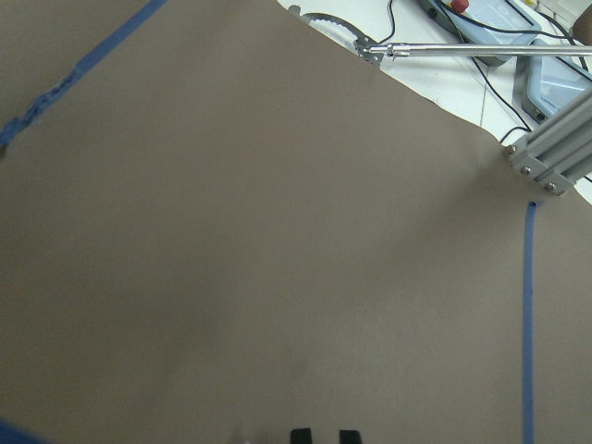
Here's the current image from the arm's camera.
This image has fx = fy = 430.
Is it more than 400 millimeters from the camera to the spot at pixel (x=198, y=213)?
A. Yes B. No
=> B. No
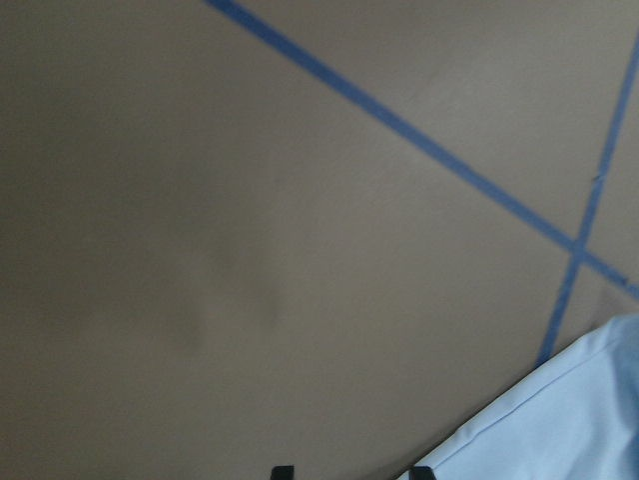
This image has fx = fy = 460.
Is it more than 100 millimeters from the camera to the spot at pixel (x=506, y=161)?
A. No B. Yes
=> B. Yes
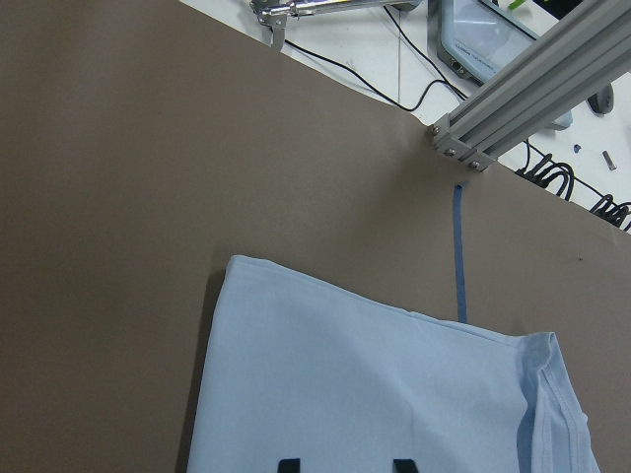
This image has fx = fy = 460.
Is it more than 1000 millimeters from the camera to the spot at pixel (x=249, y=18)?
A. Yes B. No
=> B. No
